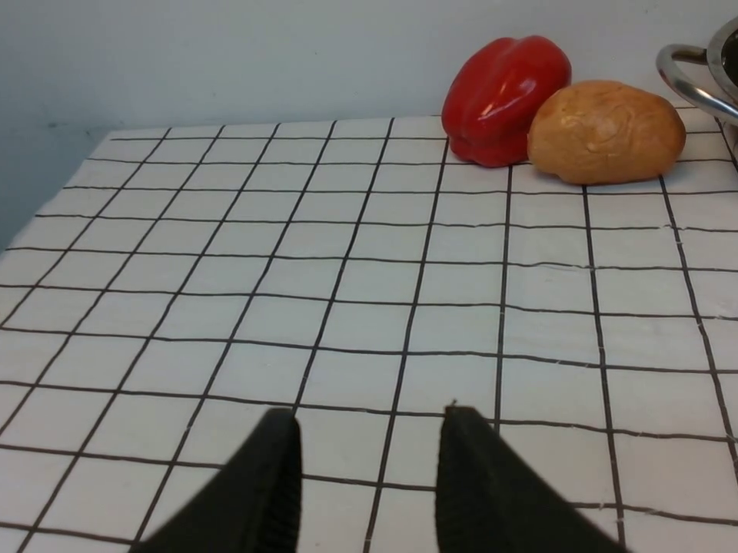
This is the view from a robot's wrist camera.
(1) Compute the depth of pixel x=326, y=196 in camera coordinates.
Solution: 0.455 metres.
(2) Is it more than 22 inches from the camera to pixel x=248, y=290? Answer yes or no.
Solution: No.
